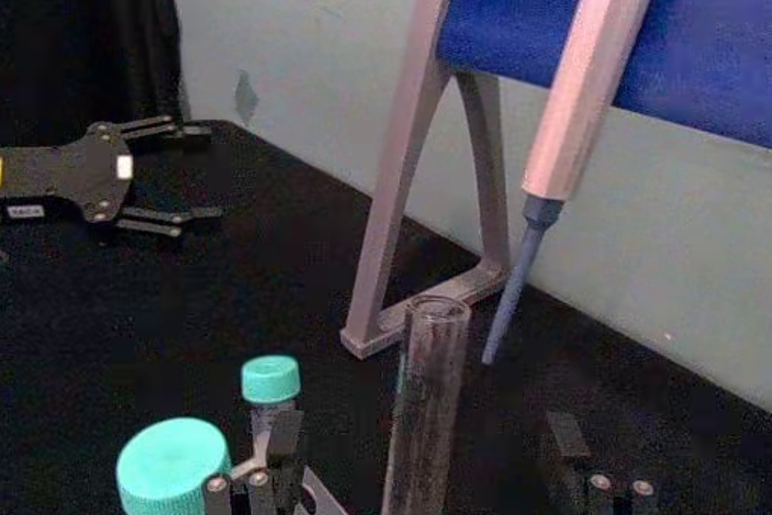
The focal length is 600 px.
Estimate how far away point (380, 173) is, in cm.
38.8
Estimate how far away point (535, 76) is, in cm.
30.3
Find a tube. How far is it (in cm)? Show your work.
Pixel: (424, 415)
Edge pixels: (392, 422), (452, 431)
Span in pixels = √((452 - 392)² + (431 - 422)²) = 61 px
Physical span ≈ 1.7 cm
Distance from the camera = focal length · physical span / span in pixels = 600 · 1.7 / 61 = 16.7 cm
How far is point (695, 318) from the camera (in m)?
0.409
